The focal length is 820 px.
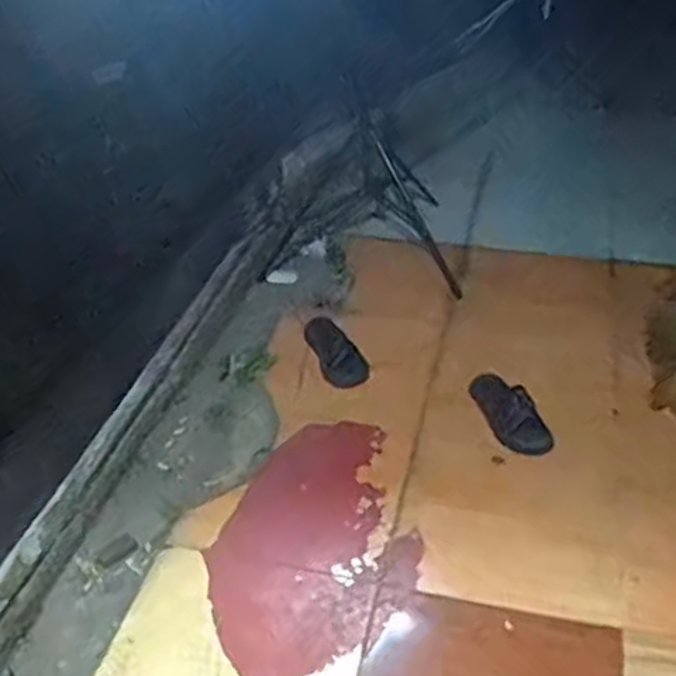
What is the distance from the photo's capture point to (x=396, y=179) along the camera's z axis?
7.634ft

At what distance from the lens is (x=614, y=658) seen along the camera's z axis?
126.8 cm

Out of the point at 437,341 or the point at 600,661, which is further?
the point at 437,341

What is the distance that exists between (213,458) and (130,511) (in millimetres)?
239

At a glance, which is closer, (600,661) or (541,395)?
(600,661)

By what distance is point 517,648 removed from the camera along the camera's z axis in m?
1.275

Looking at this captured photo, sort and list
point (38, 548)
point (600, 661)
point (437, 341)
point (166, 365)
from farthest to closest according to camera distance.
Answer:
1. point (437, 341)
2. point (166, 365)
3. point (38, 548)
4. point (600, 661)

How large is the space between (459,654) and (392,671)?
108 mm

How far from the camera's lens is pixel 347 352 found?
1.946 metres

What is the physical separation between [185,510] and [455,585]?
518 mm

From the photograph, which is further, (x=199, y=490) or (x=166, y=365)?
(x=166, y=365)

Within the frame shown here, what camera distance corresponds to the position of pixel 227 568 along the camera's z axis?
142.0 cm

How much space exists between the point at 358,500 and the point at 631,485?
52.1cm

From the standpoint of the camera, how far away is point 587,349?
178.7 cm

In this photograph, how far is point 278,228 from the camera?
7.264ft

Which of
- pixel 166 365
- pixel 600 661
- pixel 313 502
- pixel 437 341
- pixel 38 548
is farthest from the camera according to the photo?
pixel 437 341

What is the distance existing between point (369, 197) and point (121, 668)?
1.465 meters

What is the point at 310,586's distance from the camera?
1.394m

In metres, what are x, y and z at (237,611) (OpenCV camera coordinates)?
(-0.167, 0.454, 1.357)

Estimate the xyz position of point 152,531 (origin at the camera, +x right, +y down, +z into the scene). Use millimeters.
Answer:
(-346, 362, 1533)

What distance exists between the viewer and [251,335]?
75.61 inches

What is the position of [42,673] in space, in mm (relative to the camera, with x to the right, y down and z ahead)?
(-472, 537, 1307)

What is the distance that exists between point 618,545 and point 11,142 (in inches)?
56.40
